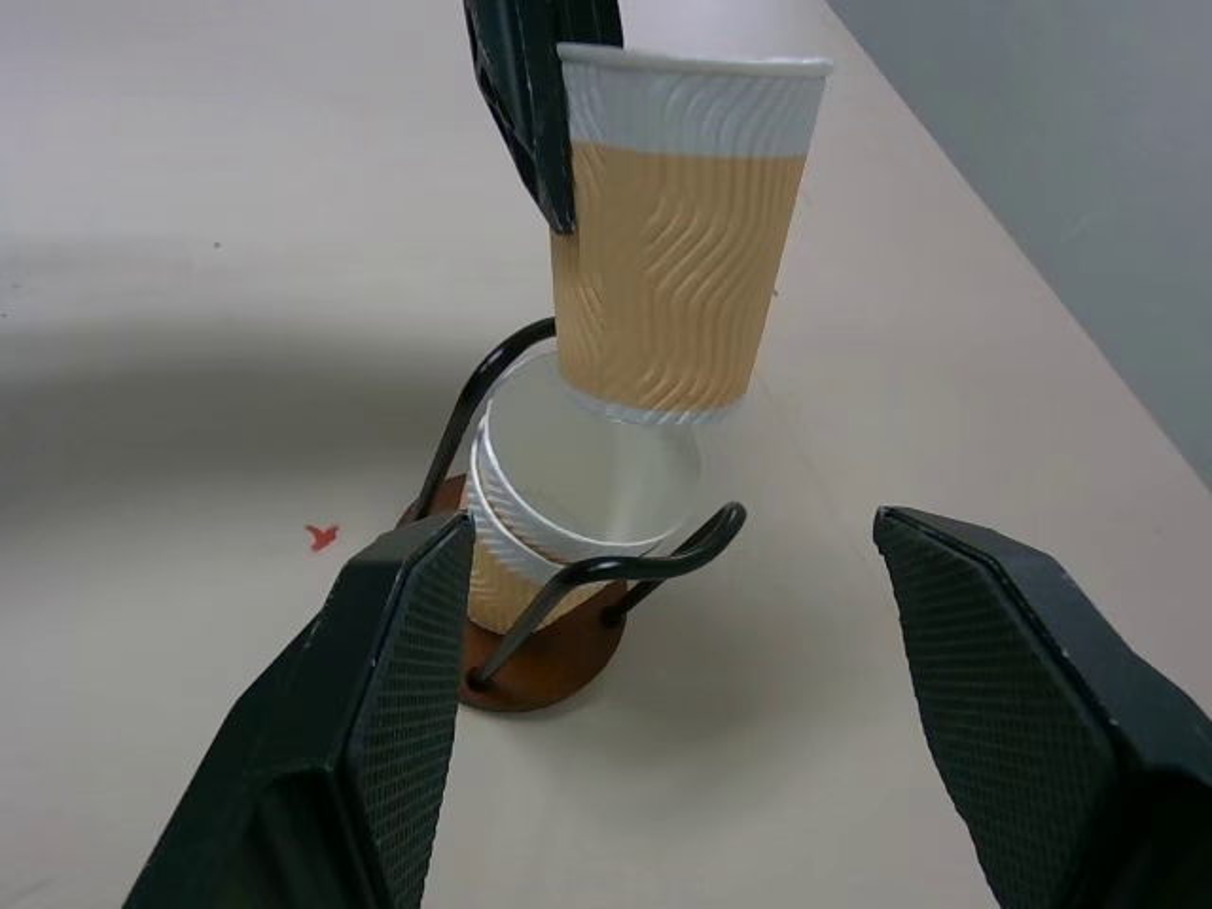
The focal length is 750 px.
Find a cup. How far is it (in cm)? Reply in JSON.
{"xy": [688, 146], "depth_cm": 15.4}
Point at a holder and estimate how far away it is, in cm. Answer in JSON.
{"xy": [565, 661], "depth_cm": 29.6}
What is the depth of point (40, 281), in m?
0.312
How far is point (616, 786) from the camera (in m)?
0.289
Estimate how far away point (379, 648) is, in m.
0.068
